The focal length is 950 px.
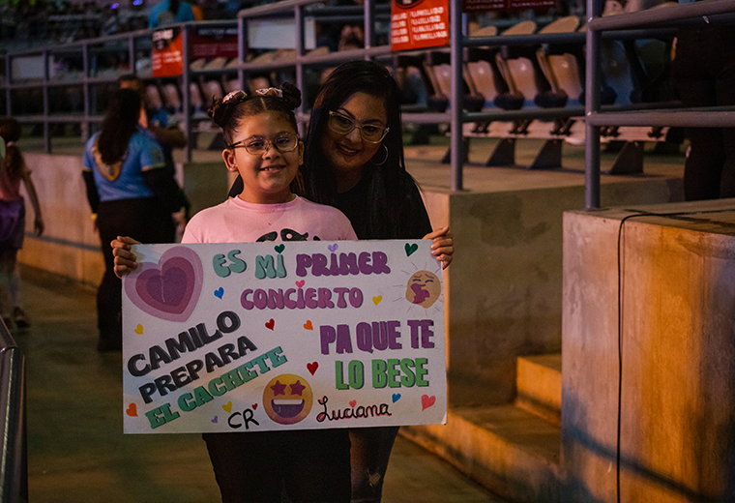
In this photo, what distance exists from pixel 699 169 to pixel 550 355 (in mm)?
1122

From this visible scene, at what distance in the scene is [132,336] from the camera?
226cm

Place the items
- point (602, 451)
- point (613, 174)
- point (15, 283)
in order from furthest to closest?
point (15, 283) > point (613, 174) > point (602, 451)

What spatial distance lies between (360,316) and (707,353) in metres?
1.21

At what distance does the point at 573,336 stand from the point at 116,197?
137 inches

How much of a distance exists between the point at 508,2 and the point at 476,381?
1.87m

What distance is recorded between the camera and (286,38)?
272 inches

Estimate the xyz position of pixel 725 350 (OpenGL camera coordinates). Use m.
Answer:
(1.06, -0.29, -2.81)

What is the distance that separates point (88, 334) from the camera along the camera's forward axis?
6883 millimetres

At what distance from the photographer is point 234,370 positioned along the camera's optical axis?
2.29 meters

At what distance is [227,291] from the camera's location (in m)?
2.29

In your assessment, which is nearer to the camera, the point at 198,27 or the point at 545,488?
the point at 545,488

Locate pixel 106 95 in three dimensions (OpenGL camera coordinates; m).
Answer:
(-3.98, 2.39, -14.57)

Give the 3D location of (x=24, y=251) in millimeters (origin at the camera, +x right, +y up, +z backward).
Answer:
(-3805, -5, -10586)

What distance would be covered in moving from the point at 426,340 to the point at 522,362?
7.81 feet

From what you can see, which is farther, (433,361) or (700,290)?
(700,290)

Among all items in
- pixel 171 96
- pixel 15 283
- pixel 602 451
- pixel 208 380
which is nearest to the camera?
pixel 208 380

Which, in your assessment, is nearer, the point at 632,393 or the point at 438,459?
the point at 632,393

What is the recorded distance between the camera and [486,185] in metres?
4.87

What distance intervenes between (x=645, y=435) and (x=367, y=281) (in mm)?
1404

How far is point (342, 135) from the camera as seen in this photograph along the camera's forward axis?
8.07 ft

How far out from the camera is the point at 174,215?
6000mm

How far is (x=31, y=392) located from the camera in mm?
5426
